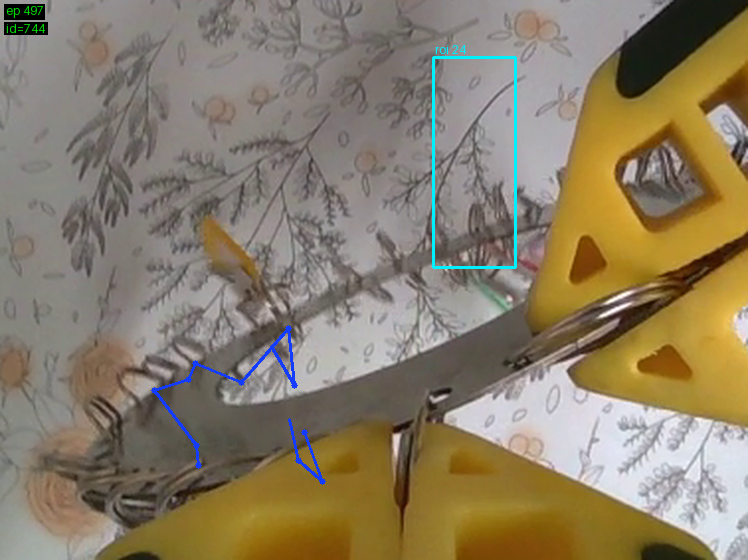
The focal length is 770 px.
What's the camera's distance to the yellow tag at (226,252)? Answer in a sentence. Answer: The picture puts the yellow tag at (226,252) at a depth of 32.1cm.
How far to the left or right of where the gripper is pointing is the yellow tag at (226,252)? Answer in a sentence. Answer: The arm's lateral step to align the jaws with the yellow tag at (226,252) is 6.8cm to the left.
